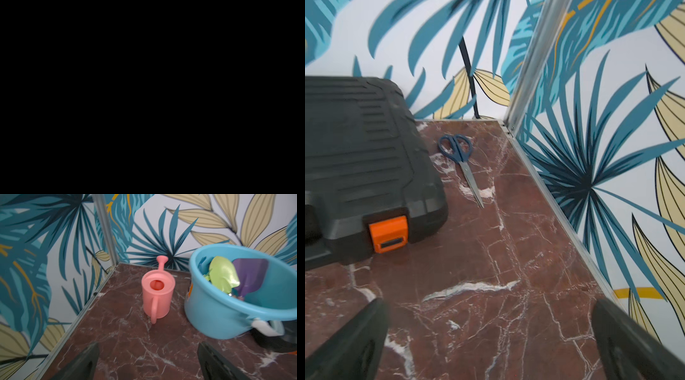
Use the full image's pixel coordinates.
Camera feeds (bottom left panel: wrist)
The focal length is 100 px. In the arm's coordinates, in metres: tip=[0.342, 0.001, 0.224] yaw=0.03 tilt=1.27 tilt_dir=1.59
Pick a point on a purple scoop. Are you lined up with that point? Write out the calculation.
Purple scoop: pixel (250, 274)
Where the gripper would land if it went straight down: (144, 379)
Offset right in the image ≈ 0.284 m
Offset up in the image ≈ 0.193 m
Image right, in the arm's axes = (cos(yaw), sin(yaw)) = (cos(0.03), sin(0.03)) = (1.000, 0.030)
Image up, in the arm's axes = (-sin(yaw), cos(yaw)) = (-0.030, 1.000)
Move = offset right · image right + offset up · image up = 0.284 · (1.000, 0.030) + 0.193 · (-0.030, 1.000) = (0.278, 0.202) m
Goal = tip + move = (0.342, 0.001) + (0.278, 0.202) = (0.620, 0.203) m
Distance to move = √(0.278² + 0.202²) = 0.344 m
Lined up (within 0.02 m)? 0.344 ≥ 0.02, so no
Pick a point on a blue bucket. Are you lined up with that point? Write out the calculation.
Blue bucket: pixel (217, 316)
Where the gripper would land if it went straight down: (144, 379)
Offset right in the image ≈ 0.152 m
Offset up in the image ≈ 0.084 m
Image right, in the arm's axes = (cos(yaw), sin(yaw)) = (cos(0.03), sin(0.03)) = (1.000, 0.030)
Image up, in the arm's axes = (-sin(yaw), cos(yaw)) = (-0.030, 1.000)
Move = offset right · image right + offset up · image up = 0.152 · (1.000, 0.030) + 0.084 · (-0.030, 1.000) = (0.149, 0.089) m
Goal = tip + move = (0.342, 0.001) + (0.149, 0.089) = (0.491, 0.090) m
Distance to move = √(0.149² + 0.089²) = 0.174 m
Lined up (within 0.02 m)? 0.174 ≥ 0.02, so no
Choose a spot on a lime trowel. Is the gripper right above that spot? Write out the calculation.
Lime trowel: pixel (223, 276)
Where the gripper would land if it went straight down: (144, 379)
Offset right in the image ≈ 0.213 m
Offset up in the image ≈ 0.194 m
Image right, in the arm's axes = (cos(yaw), sin(yaw)) = (cos(0.03), sin(0.03)) = (1.000, 0.030)
Image up, in the arm's axes = (-sin(yaw), cos(yaw)) = (-0.030, 1.000)
Move = offset right · image right + offset up · image up = 0.213 · (1.000, 0.030) + 0.194 · (-0.030, 1.000) = (0.207, 0.200) m
Goal = tip + move = (0.342, 0.001) + (0.207, 0.200) = (0.549, 0.201) m
Distance to move = √(0.207² + 0.200²) = 0.288 m
Lined up (within 0.02 m)? 0.288 ≥ 0.02, so no
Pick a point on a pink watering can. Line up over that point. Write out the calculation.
Pink watering can: pixel (158, 291)
Where the gripper would land if it went straight down: (144, 379)
Offset right in the image ≈ 0.029 m
Offset up in the image ≈ 0.149 m
Image right, in the arm's axes = (cos(yaw), sin(yaw)) = (cos(0.03), sin(0.03)) = (1.000, 0.030)
Image up, in the arm's axes = (-sin(yaw), cos(yaw)) = (-0.030, 1.000)
Move = offset right · image right + offset up · image up = 0.029 · (1.000, 0.030) + 0.149 · (-0.030, 1.000) = (0.025, 0.150) m
Goal = tip + move = (0.342, 0.001) + (0.025, 0.150) = (0.367, 0.151) m
Distance to move = √(0.025² + 0.150²) = 0.152 m
Already lined up (within 0.02 m)? 0.152 ≥ 0.02, so no
